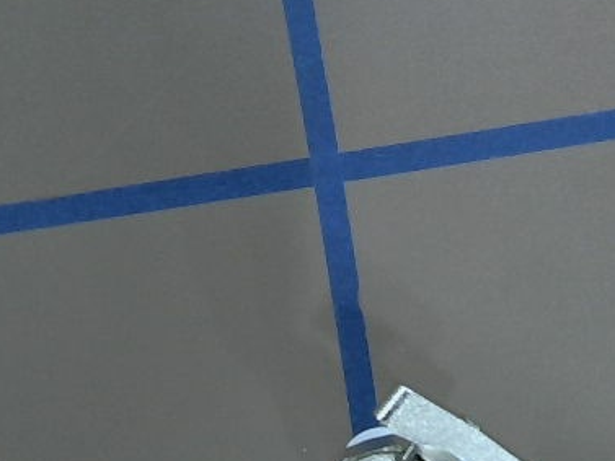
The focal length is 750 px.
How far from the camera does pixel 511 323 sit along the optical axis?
0.255m

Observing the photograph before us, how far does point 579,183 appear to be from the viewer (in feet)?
0.819

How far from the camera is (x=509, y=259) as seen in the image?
0.832 feet

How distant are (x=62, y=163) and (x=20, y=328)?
0.197 feet

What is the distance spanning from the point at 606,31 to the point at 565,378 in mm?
118

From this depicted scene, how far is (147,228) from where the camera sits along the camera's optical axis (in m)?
0.263

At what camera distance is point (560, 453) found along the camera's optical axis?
10.13 inches

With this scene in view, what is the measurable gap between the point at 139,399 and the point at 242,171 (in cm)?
8.9

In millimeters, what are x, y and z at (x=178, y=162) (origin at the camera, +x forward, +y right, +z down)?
(260, -44, -23)

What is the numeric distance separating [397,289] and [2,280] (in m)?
0.138

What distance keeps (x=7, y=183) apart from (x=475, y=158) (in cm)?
16.1

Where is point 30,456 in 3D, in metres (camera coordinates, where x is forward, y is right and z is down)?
(0.273, -0.099, 0.081)

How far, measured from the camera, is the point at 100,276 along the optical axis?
26.5cm

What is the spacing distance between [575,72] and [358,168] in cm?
7.9

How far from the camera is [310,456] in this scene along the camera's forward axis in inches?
10.41

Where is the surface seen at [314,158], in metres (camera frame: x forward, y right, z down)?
(0.256, 0.002, -0.024)

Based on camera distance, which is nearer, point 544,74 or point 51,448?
point 544,74

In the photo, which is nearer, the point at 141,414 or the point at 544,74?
the point at 544,74

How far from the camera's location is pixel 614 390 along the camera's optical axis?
0.254 meters

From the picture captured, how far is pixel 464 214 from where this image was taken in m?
0.253
